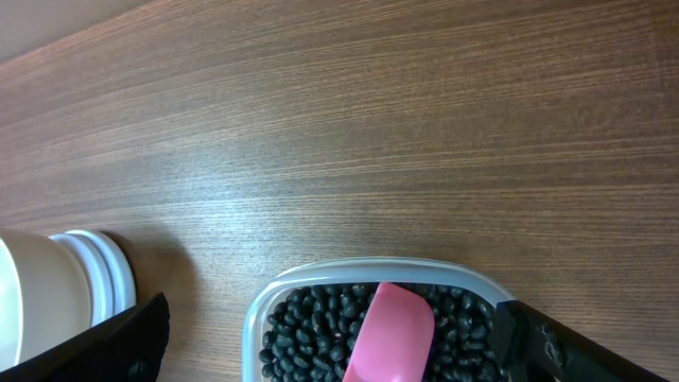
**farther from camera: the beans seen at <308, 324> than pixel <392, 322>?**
Yes.

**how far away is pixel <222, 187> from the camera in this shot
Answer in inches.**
Roughly 12 in.

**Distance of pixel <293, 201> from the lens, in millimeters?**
Roughly 288 mm.

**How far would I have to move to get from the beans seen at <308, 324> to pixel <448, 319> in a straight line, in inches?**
Roughly 3 in.

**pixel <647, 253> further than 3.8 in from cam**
Yes.

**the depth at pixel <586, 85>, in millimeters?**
Roughly 219 mm.

